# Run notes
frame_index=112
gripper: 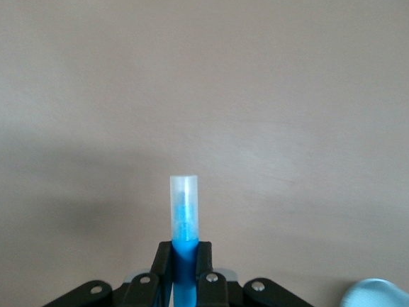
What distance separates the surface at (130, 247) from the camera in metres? 0.293 m.
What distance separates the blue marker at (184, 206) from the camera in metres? 0.138 m.
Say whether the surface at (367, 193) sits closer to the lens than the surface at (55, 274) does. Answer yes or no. No.
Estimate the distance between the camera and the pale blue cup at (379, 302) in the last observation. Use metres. 0.324 m.
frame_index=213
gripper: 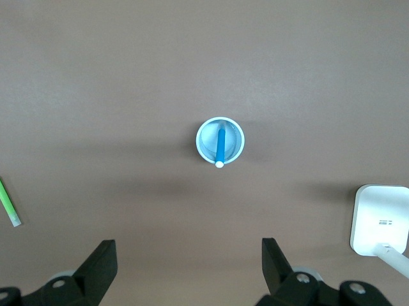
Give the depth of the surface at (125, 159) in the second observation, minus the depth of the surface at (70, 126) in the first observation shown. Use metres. 0.284 m.
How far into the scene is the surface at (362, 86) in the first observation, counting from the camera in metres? 0.333 m.
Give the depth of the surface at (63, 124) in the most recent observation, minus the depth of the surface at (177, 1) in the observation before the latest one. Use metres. 0.259 m.
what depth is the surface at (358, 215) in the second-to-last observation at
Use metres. 0.330 m.
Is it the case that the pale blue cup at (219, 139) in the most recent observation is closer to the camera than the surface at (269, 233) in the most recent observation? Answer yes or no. Yes.
